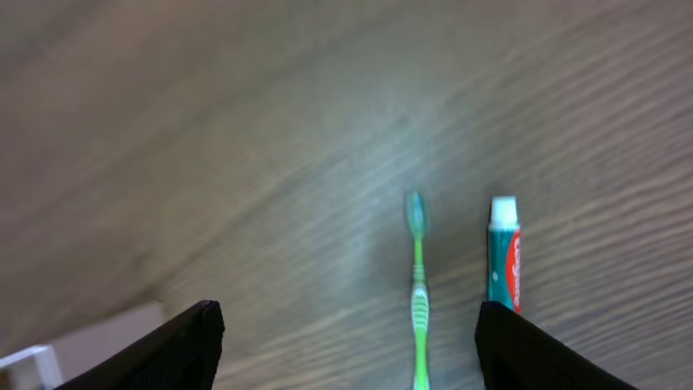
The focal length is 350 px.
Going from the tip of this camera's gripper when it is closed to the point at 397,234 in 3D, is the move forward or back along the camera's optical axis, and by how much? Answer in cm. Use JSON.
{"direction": "forward", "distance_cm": 18.9}

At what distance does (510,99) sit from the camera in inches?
10.67

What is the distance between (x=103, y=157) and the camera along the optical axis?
0.344 m

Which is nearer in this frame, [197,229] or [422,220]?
[422,220]

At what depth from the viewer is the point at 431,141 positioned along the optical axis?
0.924 feet

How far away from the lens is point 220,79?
0.322 m

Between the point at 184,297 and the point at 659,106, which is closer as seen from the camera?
the point at 659,106

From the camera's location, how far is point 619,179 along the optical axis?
0.831ft

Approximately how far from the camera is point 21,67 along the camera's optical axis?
369mm

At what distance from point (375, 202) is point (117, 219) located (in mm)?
251

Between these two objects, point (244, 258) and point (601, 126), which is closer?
point (601, 126)

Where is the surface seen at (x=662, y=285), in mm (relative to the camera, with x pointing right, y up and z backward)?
(225, -65, -245)

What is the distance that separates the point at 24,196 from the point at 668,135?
1.893 ft

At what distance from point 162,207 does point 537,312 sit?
0.331 metres

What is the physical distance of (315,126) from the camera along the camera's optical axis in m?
0.302

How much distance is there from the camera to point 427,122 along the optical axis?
0.283m

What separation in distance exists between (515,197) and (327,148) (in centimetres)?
15.4

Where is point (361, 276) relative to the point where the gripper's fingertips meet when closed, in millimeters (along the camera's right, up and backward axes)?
(15, -33, -194)

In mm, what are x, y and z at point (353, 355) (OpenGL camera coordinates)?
(8, -133, -287)

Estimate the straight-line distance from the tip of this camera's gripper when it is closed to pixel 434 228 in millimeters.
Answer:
197

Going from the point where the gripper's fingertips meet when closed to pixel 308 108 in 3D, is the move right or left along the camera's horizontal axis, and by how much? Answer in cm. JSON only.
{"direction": "left", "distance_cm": 3.0}

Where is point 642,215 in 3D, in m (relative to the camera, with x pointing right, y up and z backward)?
(0.215, -0.015, -0.249)

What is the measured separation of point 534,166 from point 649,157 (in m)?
0.077

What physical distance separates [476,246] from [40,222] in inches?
16.63

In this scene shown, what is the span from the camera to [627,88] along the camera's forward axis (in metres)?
0.255
